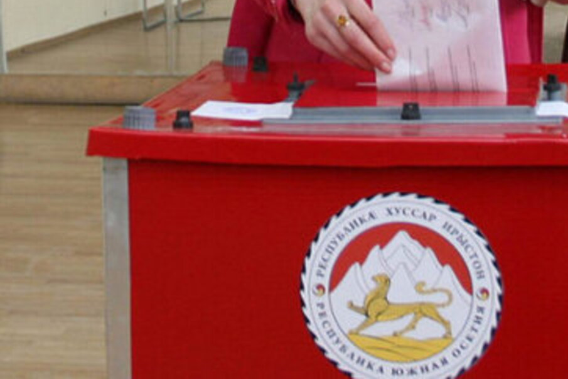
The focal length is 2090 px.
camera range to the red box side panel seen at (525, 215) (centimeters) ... 211
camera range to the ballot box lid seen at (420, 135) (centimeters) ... 210
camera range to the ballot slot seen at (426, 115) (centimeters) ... 218
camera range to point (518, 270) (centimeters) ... 211
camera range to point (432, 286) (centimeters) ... 212
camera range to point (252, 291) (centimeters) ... 214
